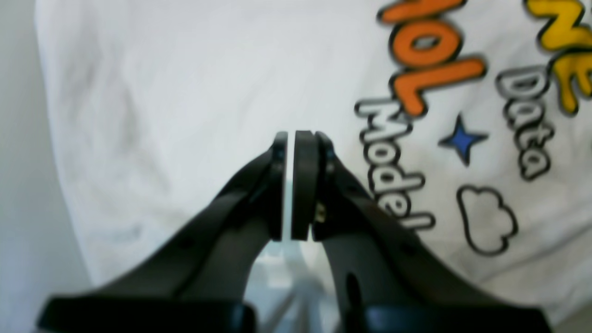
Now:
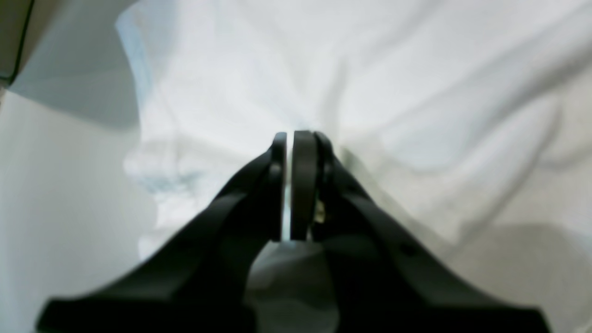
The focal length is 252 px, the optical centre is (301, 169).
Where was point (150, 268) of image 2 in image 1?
on the gripper
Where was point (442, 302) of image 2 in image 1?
on the gripper
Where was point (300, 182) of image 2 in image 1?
moved
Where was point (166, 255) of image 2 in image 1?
on the gripper
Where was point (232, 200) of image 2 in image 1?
on the gripper
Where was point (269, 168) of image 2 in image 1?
on the gripper
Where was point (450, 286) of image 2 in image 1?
on the gripper
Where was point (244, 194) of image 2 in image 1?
on the gripper
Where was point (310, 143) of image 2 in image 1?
on the gripper
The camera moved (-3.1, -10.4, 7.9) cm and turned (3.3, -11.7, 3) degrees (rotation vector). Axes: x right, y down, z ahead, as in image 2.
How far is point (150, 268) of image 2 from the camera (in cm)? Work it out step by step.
Same point in image 1: it moves with the camera, so can't triangulate
Depth ≈ 5.5 cm
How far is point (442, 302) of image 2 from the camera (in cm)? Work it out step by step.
Same point in image 1: it moves with the camera, so can't triangulate
Depth ≈ 4.9 cm
